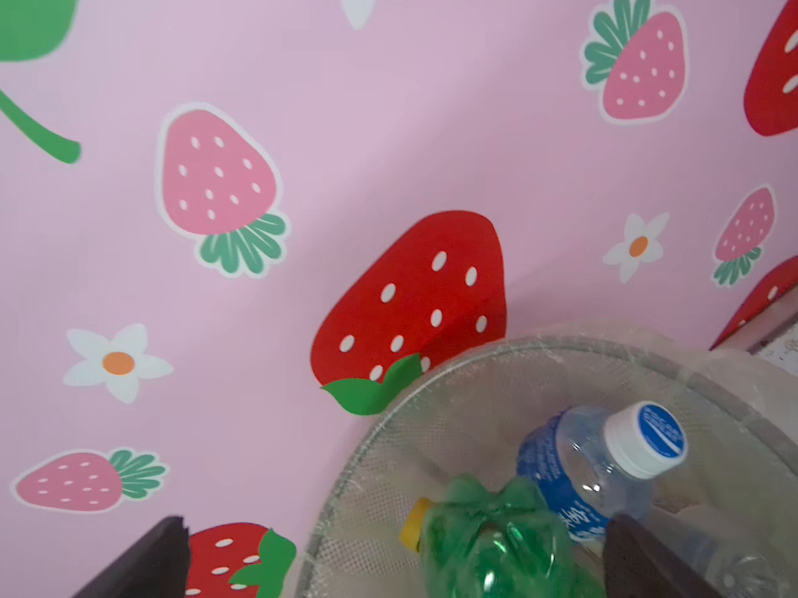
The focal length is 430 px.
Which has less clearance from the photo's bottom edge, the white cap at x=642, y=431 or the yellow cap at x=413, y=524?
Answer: the yellow cap
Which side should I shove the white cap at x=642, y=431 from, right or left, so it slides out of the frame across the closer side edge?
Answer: left
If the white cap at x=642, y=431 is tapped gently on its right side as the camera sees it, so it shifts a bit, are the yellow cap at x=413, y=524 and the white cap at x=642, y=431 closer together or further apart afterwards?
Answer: closer together
